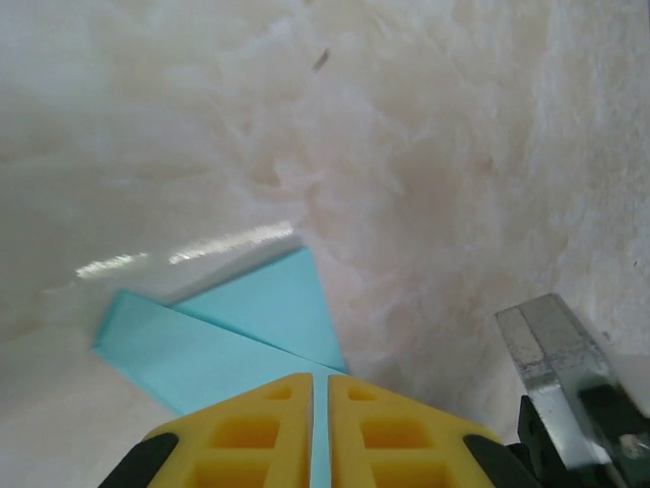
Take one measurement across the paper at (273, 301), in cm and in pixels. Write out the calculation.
True size ≈ 3.4 cm
Edges: (259, 341), (291, 253)
Size in the image = √((291 − 259)² + (341 − 253)²) = 94 px
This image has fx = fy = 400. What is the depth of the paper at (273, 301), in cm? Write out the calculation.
Distance = focal length × true size / size in the image = 400 × 3.4 / 94 = 14.5 cm
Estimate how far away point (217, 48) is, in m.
0.14
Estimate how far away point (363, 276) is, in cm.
17.6
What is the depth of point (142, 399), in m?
0.12
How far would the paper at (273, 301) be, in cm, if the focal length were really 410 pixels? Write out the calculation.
Distance = focal length × true size / size in the image = 410 × 3.4 / 94 = 14.8 cm
